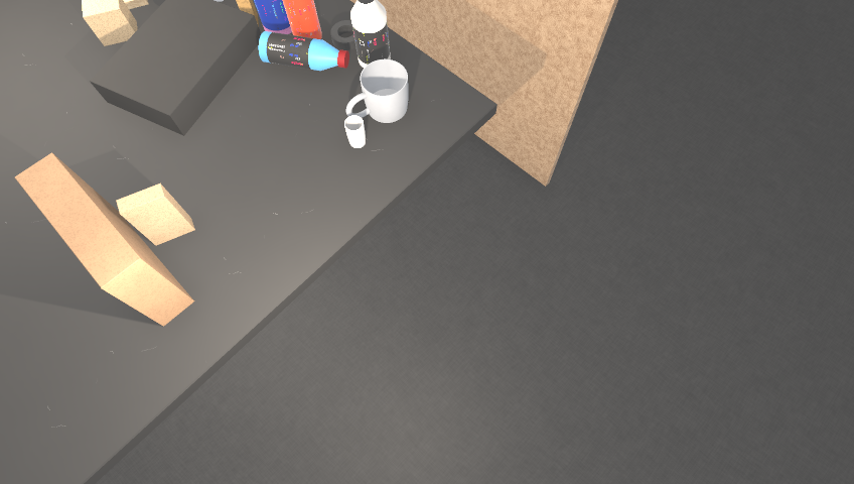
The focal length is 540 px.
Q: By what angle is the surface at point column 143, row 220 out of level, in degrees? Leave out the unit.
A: 90
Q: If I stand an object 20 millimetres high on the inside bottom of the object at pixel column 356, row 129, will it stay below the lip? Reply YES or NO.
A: YES
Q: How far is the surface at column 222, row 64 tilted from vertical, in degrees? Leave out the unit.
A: 1
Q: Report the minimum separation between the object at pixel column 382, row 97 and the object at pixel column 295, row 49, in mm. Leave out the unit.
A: 66
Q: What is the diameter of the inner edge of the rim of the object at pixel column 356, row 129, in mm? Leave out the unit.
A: 29
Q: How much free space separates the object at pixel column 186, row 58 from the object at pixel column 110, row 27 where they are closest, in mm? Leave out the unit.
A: 47
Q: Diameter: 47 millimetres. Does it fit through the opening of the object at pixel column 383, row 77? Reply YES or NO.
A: YES
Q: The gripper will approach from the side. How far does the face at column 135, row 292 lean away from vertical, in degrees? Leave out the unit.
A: 0
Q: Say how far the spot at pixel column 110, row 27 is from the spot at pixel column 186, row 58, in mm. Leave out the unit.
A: 196
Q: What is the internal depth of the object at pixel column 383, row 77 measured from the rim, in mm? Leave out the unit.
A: 69
